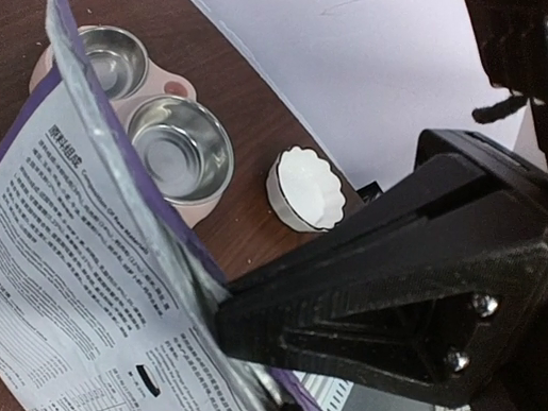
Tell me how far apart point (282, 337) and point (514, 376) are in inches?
2.61

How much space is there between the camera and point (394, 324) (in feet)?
0.307

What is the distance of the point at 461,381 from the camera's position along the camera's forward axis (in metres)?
0.080

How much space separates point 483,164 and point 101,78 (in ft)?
1.502

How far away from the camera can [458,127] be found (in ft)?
1.904

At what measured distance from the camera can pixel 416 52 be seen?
545 mm

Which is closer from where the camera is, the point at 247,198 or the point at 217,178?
the point at 217,178

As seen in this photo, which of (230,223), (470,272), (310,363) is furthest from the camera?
(230,223)

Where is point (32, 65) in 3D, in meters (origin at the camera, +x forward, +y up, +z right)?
(0.368, 0.188, -0.309)

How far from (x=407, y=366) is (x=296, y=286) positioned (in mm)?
42

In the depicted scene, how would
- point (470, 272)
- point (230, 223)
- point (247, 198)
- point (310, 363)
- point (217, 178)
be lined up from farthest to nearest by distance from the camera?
1. point (247, 198)
2. point (230, 223)
3. point (217, 178)
4. point (310, 363)
5. point (470, 272)

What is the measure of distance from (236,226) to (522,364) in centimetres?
42.0

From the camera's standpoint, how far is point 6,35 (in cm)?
35.5

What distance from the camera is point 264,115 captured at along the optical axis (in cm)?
60.4

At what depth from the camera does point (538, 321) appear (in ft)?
0.232

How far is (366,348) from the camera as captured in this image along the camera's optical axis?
0.088 metres

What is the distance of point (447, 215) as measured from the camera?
7.5cm

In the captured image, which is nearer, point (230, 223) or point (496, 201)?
point (496, 201)

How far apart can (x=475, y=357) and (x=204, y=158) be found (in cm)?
40.7

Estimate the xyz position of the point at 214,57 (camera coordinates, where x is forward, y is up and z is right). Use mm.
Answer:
(582, 258, -102)

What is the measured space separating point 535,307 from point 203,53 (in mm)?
608

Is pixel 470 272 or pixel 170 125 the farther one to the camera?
pixel 170 125

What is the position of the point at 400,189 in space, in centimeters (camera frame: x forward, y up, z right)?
(9.0, 0.4, 3.3)
